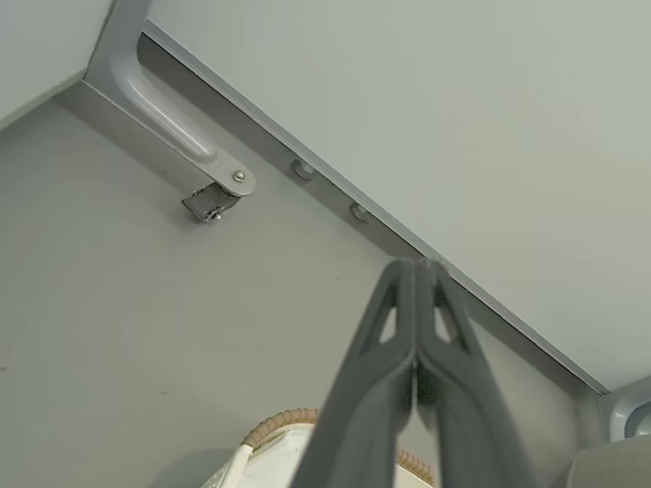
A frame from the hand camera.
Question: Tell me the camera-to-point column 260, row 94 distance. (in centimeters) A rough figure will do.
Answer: 70

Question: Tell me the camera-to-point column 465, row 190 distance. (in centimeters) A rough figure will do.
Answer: 70

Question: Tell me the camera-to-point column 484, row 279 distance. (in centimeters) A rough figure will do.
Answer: 79

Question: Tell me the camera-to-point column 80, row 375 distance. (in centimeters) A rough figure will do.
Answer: 51

